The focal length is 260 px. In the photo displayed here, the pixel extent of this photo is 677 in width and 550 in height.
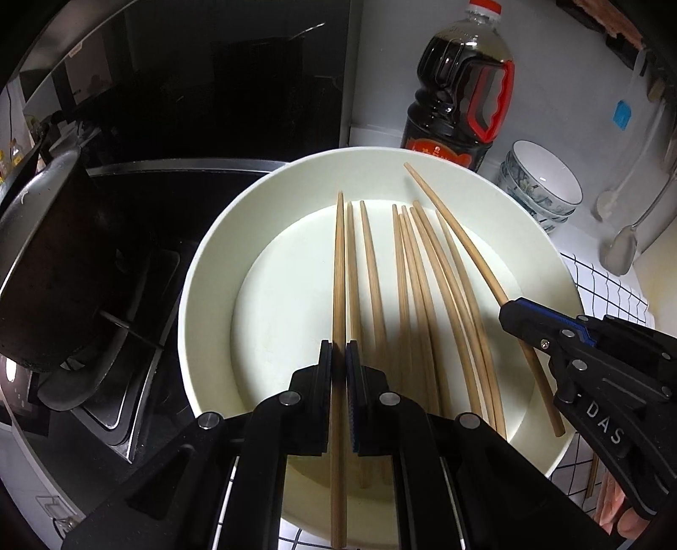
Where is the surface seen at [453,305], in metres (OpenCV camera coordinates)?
(0.092, 0.018, 0.193)

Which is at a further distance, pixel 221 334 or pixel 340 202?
pixel 340 202

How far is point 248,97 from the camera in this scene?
0.738 feet

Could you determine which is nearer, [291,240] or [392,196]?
[291,240]

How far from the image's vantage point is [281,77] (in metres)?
0.203

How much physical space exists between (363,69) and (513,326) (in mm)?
325

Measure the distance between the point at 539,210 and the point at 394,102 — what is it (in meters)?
0.227

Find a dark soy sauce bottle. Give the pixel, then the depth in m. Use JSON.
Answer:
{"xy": [461, 89], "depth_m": 0.166}

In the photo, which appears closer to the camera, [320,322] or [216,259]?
[216,259]

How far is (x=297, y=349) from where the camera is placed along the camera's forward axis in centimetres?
17.3

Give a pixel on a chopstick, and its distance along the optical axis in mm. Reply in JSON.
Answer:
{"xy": [339, 262], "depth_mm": 203}

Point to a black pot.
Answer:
[51, 271]

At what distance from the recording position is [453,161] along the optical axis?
22.0 cm

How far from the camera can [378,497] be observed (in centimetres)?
12.0

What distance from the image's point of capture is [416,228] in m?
0.234

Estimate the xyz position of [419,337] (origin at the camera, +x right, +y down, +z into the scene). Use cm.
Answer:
(5.9, 4.0, 18.0)

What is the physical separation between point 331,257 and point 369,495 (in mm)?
180

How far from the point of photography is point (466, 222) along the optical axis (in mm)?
236

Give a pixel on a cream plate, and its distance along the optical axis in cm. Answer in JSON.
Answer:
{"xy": [212, 271], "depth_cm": 15.3}

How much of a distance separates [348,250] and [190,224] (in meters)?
0.187

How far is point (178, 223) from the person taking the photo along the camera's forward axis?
259 mm
